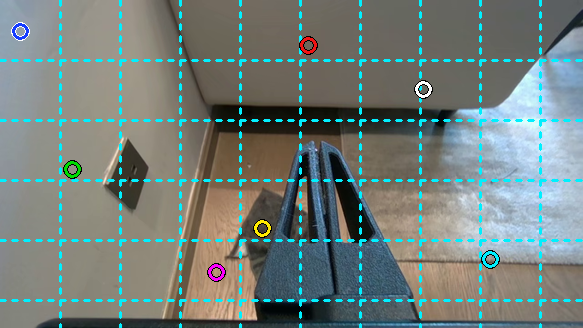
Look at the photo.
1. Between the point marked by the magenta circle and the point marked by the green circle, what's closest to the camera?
The point marked by the green circle.
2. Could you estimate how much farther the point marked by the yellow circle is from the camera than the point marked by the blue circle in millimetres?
Around 520 millimeters.
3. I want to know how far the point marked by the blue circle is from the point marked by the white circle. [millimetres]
Around 790 millimeters.
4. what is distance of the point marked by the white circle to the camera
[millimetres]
Around 783 millimeters.
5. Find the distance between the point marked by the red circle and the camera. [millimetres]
Around 678 millimeters.
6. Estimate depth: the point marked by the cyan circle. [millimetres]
Around 757 millimeters.
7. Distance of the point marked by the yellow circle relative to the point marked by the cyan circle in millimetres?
Around 596 millimeters.
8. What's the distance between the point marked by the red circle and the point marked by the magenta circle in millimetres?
Around 591 millimeters.
